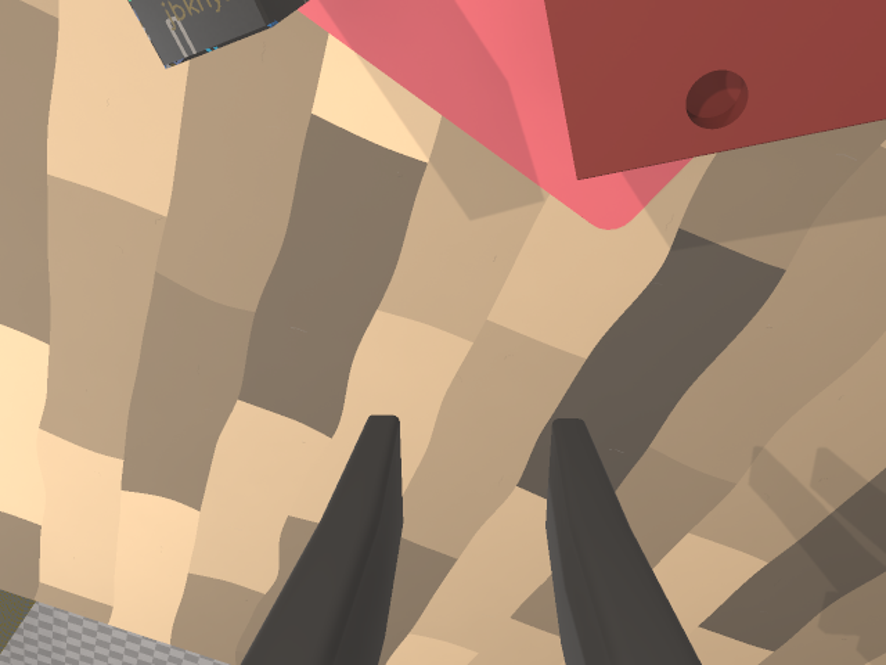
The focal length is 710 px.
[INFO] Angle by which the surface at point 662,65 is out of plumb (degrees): 90
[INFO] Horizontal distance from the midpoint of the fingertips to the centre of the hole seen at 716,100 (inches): 2
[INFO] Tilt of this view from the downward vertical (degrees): 37
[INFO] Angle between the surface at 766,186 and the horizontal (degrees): 0
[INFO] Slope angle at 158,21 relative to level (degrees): 0
